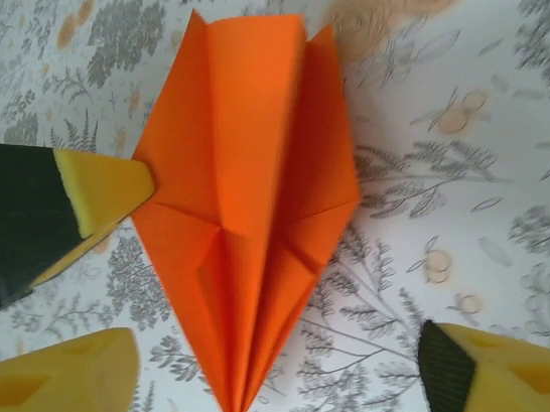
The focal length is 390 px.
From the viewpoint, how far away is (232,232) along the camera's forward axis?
17.2 cm

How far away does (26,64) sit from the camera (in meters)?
0.489

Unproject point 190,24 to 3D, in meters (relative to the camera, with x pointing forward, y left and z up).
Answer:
(0.184, 0.040, 0.086)

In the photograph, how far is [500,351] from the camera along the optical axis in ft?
0.246

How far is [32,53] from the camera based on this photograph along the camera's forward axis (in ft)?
1.580

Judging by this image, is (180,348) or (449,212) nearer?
(449,212)

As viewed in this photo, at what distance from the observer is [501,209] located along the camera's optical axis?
0.500 ft

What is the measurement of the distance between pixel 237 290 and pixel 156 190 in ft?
0.184

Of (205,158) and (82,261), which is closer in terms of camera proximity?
(205,158)

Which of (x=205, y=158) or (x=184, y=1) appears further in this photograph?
(x=184, y=1)

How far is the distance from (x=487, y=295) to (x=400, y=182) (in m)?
0.058

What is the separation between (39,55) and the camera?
0.467 metres

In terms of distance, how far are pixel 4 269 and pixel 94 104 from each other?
269mm

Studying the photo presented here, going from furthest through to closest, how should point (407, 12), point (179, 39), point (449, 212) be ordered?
1. point (179, 39)
2. point (407, 12)
3. point (449, 212)

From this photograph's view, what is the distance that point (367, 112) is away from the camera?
0.193m

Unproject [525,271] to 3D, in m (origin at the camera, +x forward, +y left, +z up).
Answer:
(0.145, -0.093, -0.024)

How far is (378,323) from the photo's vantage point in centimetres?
17.7

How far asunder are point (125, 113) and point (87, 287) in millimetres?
149

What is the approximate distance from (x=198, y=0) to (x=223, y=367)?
254 millimetres

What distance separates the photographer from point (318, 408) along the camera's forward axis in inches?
7.45

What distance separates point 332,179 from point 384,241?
38 millimetres

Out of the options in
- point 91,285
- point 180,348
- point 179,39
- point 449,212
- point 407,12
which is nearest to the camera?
point 449,212

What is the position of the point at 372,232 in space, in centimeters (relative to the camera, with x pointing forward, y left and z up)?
(18.4, -4.5, -1.2)
